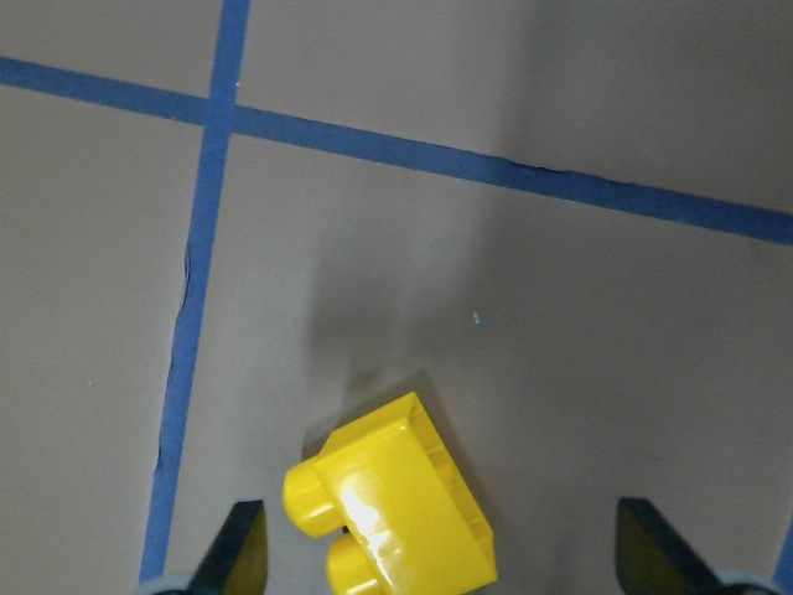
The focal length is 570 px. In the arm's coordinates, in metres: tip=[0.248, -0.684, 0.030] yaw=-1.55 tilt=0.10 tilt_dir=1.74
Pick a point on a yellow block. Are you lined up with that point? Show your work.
Yellow block: pixel (389, 508)
Where the gripper would land: (445, 490)
Error right in the image ~ -0.016 m
Error up in the image ~ -0.007 m
Image right, in the arm's axes = (cos(yaw), sin(yaw)) = (cos(-1.55), sin(-1.55)) = (0.021, -1.000)
Image up, in the arm's axes = (-sin(yaw), cos(yaw)) = (1.000, 0.021)
Move = error right * image right + error up * image up = -0.016 * (0.021, -1.000) + (-0.007) * (1.000, 0.021) = (-0.007, 0.016) m
New position = tip + move = (0.248, -0.684) + (-0.007, 0.016) = (0.241, -0.668) m
Distance to move = sqrt((-0.007)**2 + 0.016**2) = 0.017 m
Lined up (within 0.02 m)? 0.017 < 0.02, so yes
